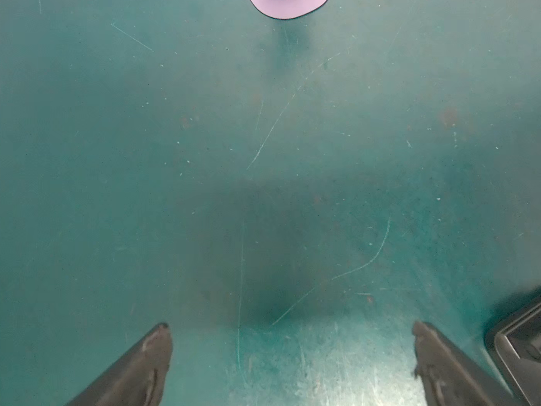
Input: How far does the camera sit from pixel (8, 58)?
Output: 24.8 centimeters
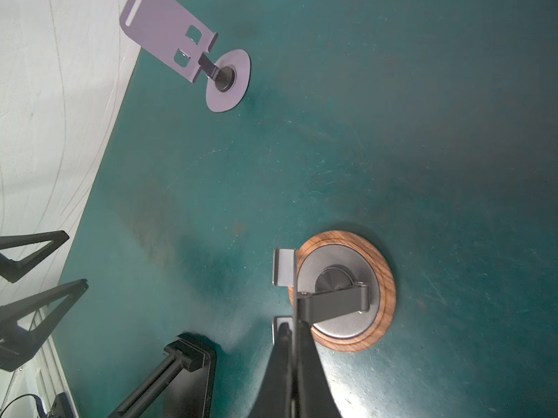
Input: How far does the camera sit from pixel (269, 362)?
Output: 7.3 centimeters
